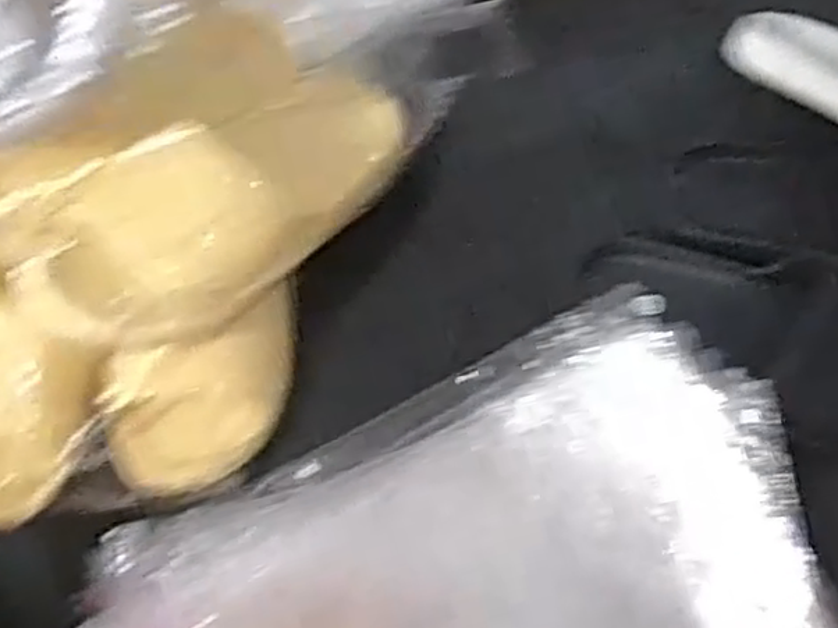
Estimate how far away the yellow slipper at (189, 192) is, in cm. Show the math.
Edge pixels: (26, 309), (409, 118)
True span parallel to the image plane ≈ 25.9 cm
Span in pixels = √((409 - 26)² + (309 - 118)²) = 428 px
Focal length ≈ 960 px
Depth = focal length × true span / span in pixels = 960 × 25.9 / 428 = 58.1 cm
